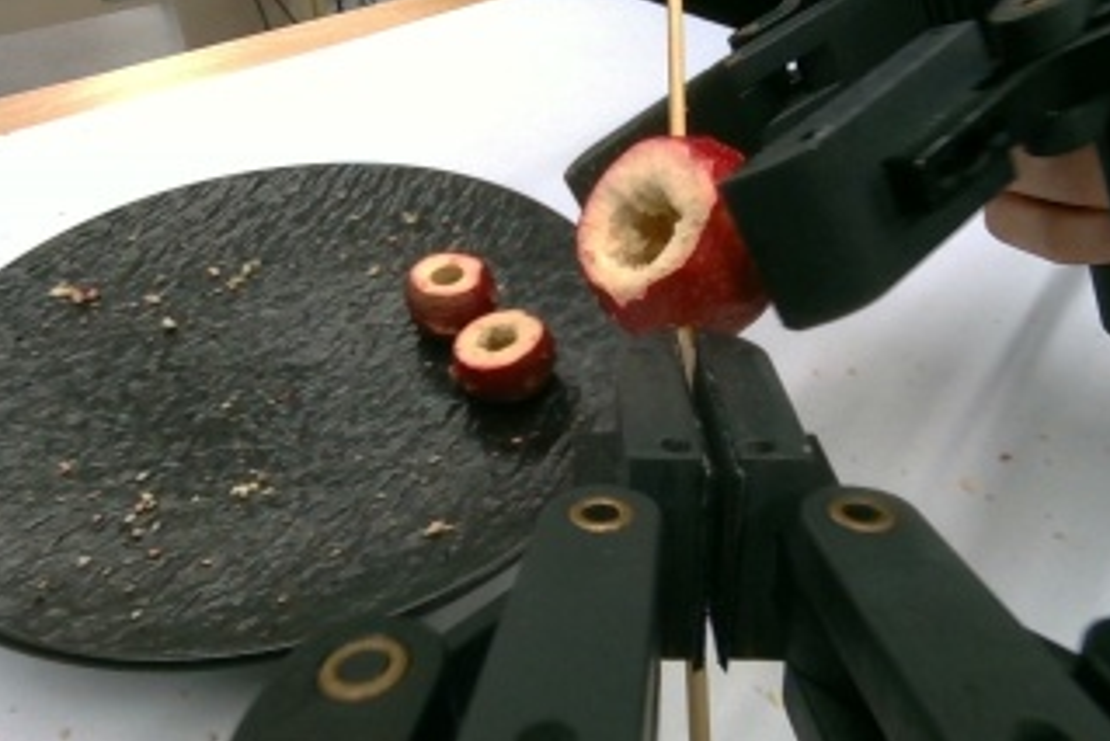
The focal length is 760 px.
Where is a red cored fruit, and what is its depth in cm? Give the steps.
Location: (662, 252)
Edge pixels: (673, 137), (673, 325)
Span in the image = 325 - 137 = 188 px
Real span: about 2.7 cm
Distance = focal length * real span / span in the image = 760 * 2.7 / 188 = 10.9 cm
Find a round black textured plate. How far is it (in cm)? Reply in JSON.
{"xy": [175, 457], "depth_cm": 20.3}
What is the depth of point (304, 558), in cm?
18.0
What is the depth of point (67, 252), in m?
0.250
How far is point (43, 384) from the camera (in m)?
0.214
